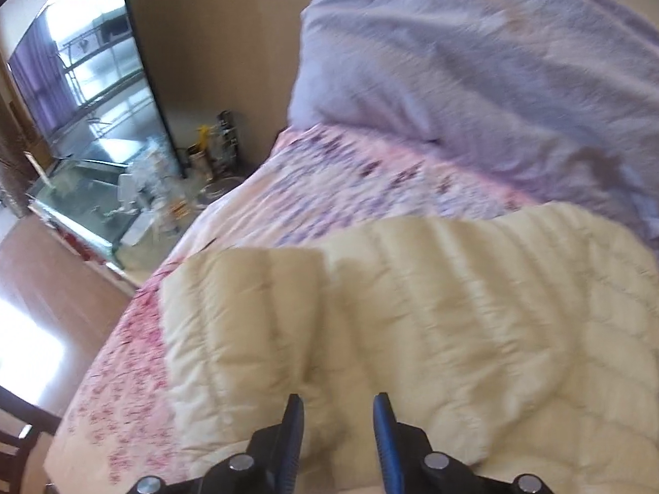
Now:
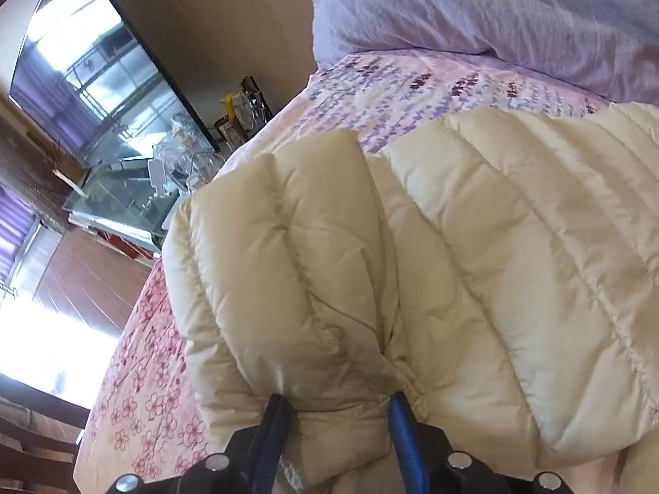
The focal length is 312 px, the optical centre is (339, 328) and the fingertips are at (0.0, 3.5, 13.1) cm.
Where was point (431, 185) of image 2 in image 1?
[350, 281]
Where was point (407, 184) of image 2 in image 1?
[334, 277]
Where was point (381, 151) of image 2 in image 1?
[323, 241]
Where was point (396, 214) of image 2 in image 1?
[322, 300]
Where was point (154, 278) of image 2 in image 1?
[135, 310]
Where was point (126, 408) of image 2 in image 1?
[104, 411]
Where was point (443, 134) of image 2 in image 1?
[368, 239]
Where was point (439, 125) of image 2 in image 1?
[367, 230]
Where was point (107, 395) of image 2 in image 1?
[87, 399]
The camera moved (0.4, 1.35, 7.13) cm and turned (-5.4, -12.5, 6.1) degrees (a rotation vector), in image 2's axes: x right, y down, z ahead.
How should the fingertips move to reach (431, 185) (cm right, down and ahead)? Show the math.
In image 1: (350, 281)
Lens distortion: too large to triangulate
Depth ≈ 13.6 cm
Right of the camera ≈ 4.5 cm
Down from the camera ≈ -7.0 cm
Offset = (right, down, depth) - fingertips = (4.5, -7.0, 13.6) - (0.0, 3.5, 13.1) = (4.5, -10.5, 0.5) cm
Between the fingers? no
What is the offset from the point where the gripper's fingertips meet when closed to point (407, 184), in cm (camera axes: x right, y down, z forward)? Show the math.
In image 1: (334, 277)
Lens distortion: too large to triangulate
Depth ≈ 14.4 cm
Right of the camera ≈ 3.4 cm
Down from the camera ≈ -7.3 cm
Offset = (right, down, depth) - fingertips = (3.4, -7.3, 14.4) - (0.0, 3.5, 13.1) = (3.4, -10.8, 1.3) cm
Between the fingers? no
